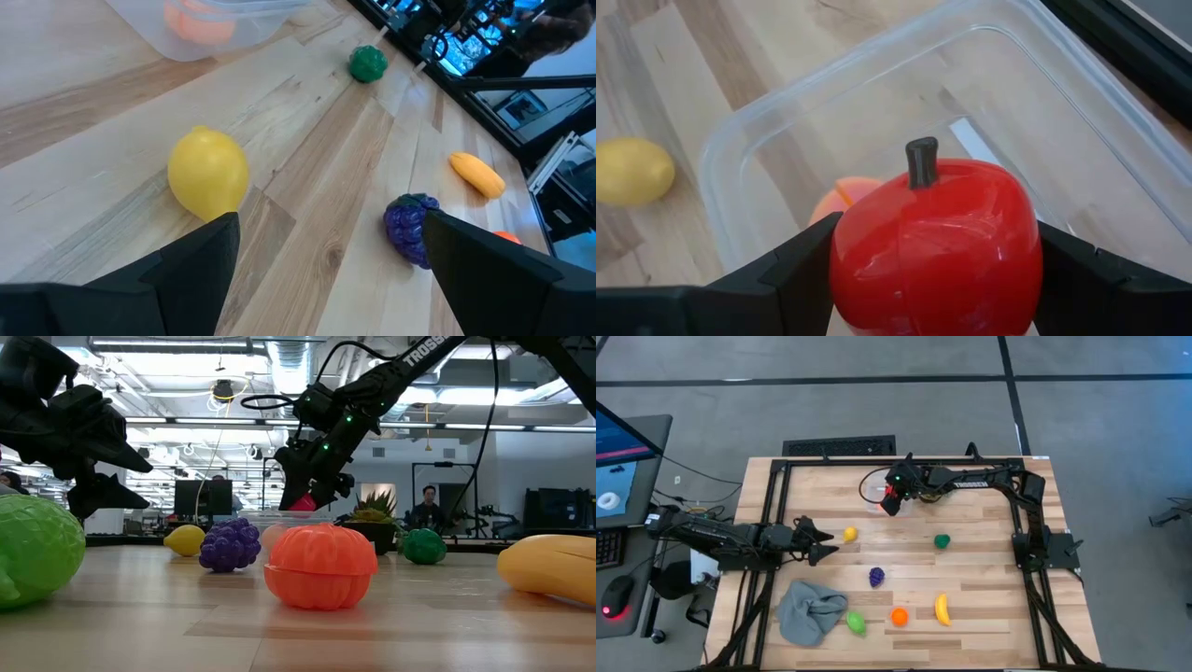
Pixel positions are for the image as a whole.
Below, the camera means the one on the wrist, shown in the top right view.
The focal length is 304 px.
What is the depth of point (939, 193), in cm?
7.2
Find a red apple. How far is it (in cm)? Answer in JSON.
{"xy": [936, 247], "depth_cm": 6.3}
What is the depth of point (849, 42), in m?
0.227
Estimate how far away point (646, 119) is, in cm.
22.7
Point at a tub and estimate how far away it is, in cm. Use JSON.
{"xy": [1117, 160], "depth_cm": 17.8}
